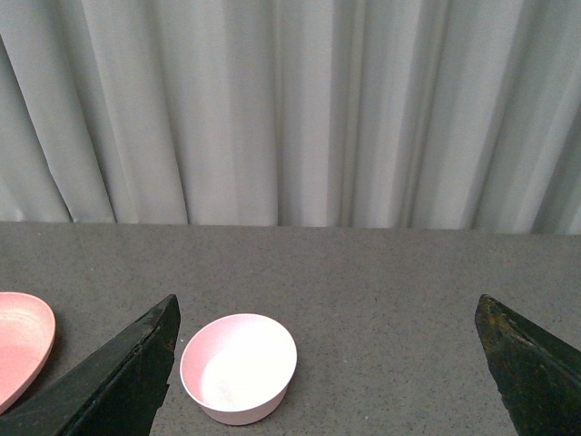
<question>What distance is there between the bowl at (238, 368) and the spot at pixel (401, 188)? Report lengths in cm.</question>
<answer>42.6</answer>
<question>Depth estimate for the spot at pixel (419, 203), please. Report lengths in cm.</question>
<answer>70.8</answer>
